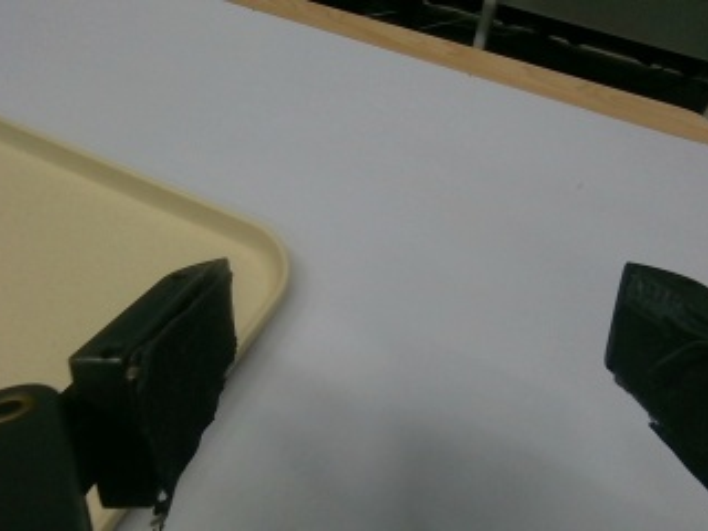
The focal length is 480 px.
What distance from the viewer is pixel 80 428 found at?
2.63 inches

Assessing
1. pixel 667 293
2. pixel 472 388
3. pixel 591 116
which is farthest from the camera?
pixel 591 116

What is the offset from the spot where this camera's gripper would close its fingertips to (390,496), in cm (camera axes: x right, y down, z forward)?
(-0.1, 7.4, 5.5)

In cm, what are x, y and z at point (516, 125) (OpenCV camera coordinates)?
(11.3, -9.8, 32.9)

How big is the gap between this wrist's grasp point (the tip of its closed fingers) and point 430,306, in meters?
0.113

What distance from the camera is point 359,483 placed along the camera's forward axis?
16.9cm

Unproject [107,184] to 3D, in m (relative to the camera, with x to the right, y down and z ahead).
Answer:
(-0.128, -0.042, 0.255)

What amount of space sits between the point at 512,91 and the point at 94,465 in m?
0.366

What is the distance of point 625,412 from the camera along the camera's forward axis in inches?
7.57

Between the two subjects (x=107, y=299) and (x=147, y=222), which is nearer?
(x=107, y=299)

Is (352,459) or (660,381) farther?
(352,459)

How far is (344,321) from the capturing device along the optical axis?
0.700 ft

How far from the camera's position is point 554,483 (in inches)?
6.79

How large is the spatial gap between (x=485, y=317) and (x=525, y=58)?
173.3 centimetres

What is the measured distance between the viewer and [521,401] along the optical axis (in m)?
0.193

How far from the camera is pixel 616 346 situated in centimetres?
8.8

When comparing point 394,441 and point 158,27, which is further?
point 158,27

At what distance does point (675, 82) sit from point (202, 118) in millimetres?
1916

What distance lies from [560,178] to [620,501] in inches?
7.42

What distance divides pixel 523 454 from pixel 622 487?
0.037 metres

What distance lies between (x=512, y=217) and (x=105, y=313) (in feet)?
0.679

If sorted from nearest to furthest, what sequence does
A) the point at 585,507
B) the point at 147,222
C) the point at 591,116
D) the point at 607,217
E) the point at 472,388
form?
the point at 585,507 → the point at 472,388 → the point at 147,222 → the point at 607,217 → the point at 591,116

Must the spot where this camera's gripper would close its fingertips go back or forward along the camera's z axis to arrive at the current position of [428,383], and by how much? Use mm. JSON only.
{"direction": "forward", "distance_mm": 84}

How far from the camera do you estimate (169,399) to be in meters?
0.072

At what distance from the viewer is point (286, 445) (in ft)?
0.578

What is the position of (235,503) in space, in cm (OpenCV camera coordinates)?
(-4.0, 8.0, 16.3)

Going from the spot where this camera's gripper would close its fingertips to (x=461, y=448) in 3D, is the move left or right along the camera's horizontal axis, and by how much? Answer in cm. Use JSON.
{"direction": "right", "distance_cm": 2.7}
